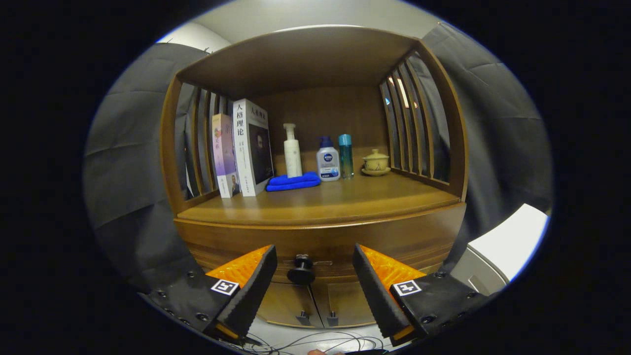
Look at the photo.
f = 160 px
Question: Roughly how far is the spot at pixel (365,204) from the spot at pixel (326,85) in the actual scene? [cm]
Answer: 48.4

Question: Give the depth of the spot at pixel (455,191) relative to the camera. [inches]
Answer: 8.1

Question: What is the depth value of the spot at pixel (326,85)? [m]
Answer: 0.462

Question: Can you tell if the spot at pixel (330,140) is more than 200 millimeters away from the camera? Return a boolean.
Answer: true

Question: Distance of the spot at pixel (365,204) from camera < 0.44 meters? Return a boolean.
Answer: true

